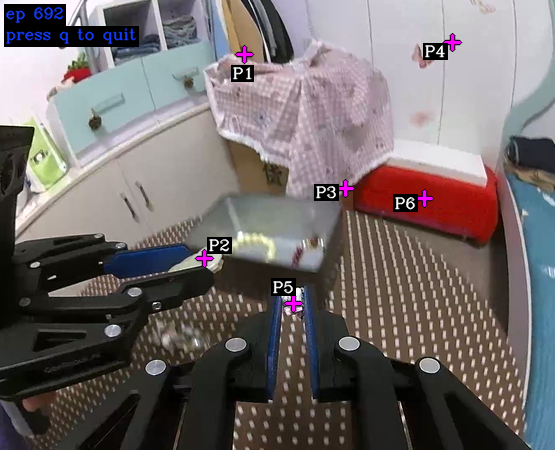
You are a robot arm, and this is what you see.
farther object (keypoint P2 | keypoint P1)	keypoint P1
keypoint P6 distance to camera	1112 mm
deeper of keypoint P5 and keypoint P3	keypoint P3
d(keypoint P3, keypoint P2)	949 mm
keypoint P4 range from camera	814 mm
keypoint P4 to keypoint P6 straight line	865 mm
